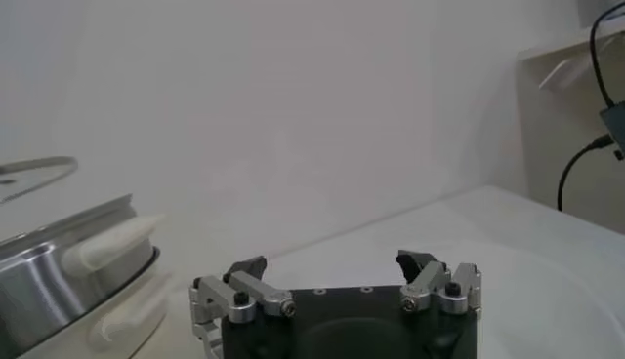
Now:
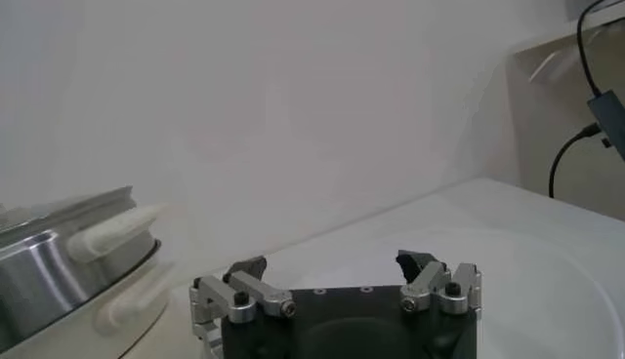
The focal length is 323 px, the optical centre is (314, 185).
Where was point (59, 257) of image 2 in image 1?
[56, 269]
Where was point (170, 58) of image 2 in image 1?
[174, 62]
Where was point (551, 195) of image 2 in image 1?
[559, 207]
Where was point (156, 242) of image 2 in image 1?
[155, 250]
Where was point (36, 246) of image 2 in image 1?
[33, 259]
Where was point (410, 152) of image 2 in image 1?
[415, 159]
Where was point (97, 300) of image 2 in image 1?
[91, 315]
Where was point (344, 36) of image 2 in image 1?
[349, 41]
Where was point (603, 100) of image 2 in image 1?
[616, 112]
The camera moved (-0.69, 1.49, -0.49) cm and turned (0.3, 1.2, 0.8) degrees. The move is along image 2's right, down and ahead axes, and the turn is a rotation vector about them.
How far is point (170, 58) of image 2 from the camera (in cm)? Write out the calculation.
Same point in image 1: (174, 62)
Lens distortion: small
Corrected for the turn = (174, 62) rotated by (-0.3, -1.2, -0.8) degrees = (164, 65)
Shift in y = 65 - 58 = 7 px, too small to triangulate
Depth ~ 57.8 cm
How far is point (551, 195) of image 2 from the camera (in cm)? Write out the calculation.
Same point in image 1: (559, 207)
Lens distortion: small
Corrected for the turn = (559, 207) rotated by (-0.3, -1.2, -0.8) degrees = (549, 205)
Shift in y = 205 - 195 = 10 px
Pixels from centre = 205 - 185 = 20 px
Depth = (focal length * move down - pixels from centre * move ahead) / shift = (323 * 1.49 - 20 * (-0.49)) / 10 = (481.27 - (-9.8)) / 10 = 491.07 / 10 = 49.1 cm
